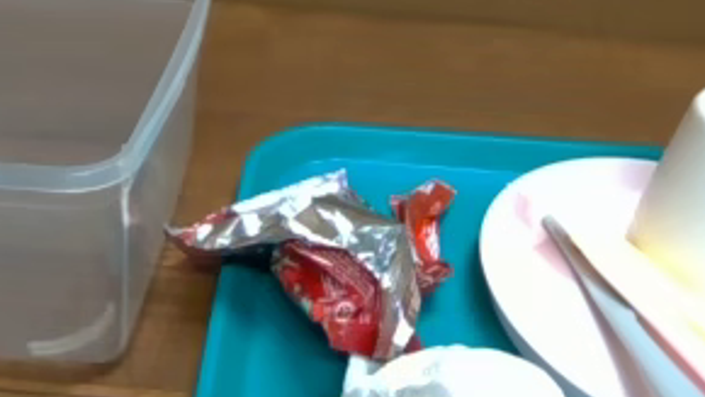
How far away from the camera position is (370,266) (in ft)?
0.98

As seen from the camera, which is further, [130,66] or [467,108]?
[467,108]

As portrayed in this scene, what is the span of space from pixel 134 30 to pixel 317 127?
4.25 inches

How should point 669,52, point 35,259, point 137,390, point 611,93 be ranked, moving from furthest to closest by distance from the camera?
point 669,52 → point 611,93 → point 137,390 → point 35,259

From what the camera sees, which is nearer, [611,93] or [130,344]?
[130,344]

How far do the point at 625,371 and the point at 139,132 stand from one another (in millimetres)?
206

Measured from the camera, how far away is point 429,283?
0.34 meters

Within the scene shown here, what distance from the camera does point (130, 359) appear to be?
0.32 meters

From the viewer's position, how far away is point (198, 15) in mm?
341

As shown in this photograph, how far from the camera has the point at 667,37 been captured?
614 mm

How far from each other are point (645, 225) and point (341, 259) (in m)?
0.15

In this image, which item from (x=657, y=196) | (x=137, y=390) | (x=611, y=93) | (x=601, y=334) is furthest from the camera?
(x=611, y=93)

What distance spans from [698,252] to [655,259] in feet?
0.07

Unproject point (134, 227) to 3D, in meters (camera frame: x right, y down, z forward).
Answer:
(-0.078, 0.010, 0.282)

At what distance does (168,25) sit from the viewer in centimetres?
38.8

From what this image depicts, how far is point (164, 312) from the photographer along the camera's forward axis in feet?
1.10

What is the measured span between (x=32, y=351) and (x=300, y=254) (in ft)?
0.35

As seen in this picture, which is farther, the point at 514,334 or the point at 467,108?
the point at 467,108

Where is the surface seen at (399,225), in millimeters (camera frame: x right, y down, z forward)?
(19, 10, 327)

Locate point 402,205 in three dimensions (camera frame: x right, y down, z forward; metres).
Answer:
(0.024, 0.003, 0.392)

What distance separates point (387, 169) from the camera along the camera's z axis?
42.8 cm

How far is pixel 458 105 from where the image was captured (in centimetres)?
50.4
